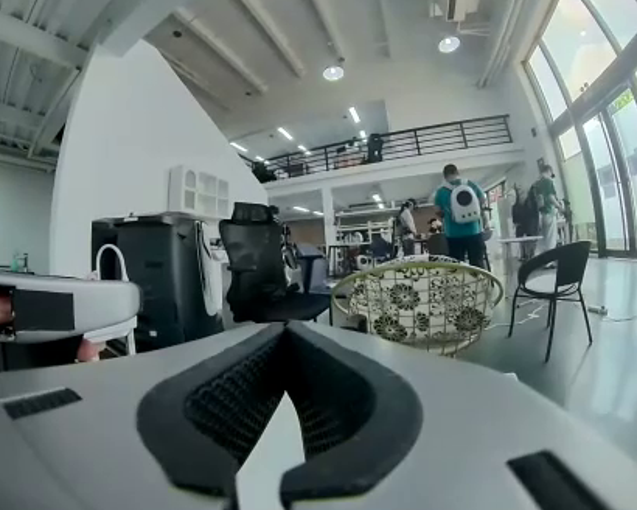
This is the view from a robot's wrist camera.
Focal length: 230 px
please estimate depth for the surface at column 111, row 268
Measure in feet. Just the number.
4.4

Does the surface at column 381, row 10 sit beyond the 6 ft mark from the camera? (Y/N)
Y

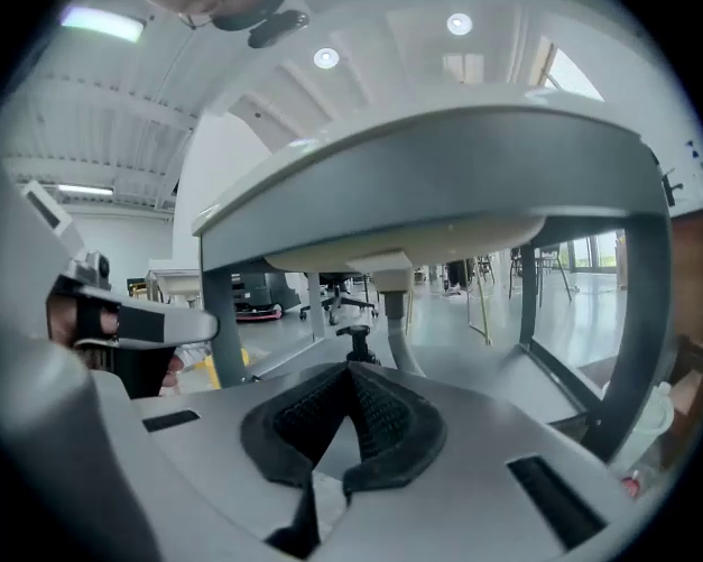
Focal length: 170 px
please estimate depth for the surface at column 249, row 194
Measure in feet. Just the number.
0.6

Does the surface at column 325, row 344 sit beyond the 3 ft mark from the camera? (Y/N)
N

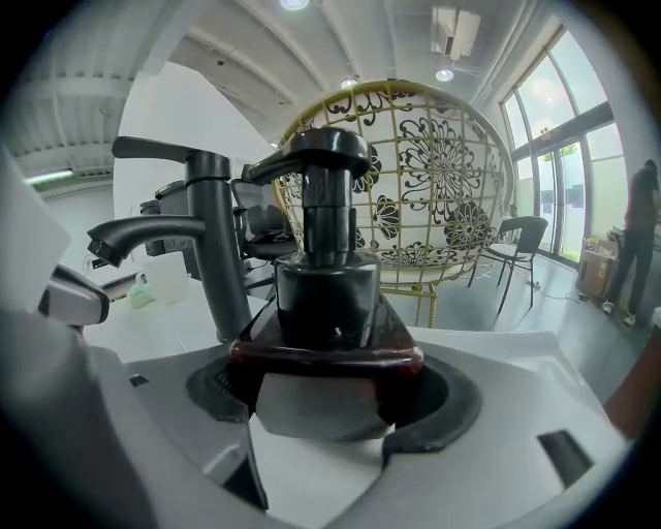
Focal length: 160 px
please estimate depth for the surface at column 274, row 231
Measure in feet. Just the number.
4.0

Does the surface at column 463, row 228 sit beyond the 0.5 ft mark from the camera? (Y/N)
Y

